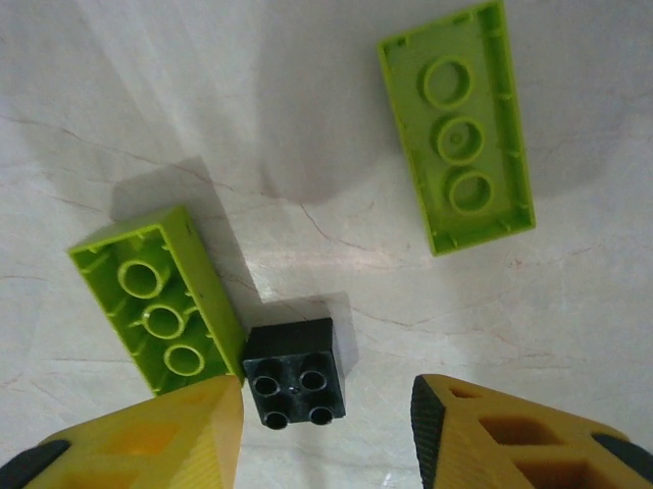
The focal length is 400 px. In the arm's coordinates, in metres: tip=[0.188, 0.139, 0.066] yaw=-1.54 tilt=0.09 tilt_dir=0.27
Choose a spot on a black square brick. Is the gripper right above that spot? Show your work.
Black square brick: pixel (293, 372)
Spot straight below the gripper: (330, 287)
Error right in the image ≈ -0.013 m
Error up in the image ≈ -0.025 m
Image right, in the arm's axes = (cos(yaw), sin(yaw)) = (cos(-1.54), sin(-1.54)) = (0.031, -1.000)
Image up, in the arm's axes = (-sin(yaw), cos(yaw)) = (1.000, 0.031)
Move = error right × image right + error up × image up = -0.013 × (0.031, -1.000) + (-0.025) × (1.000, 0.031) = (-0.025, 0.012) m
New position = tip + move = (0.188, 0.139) + (-0.025, 0.012) = (0.163, 0.151) m
Length of the move = √((-0.025)² + 0.012²) = 0.028 m
Lined up (within 0.02 m)? 0.028 ≥ 0.02, so no
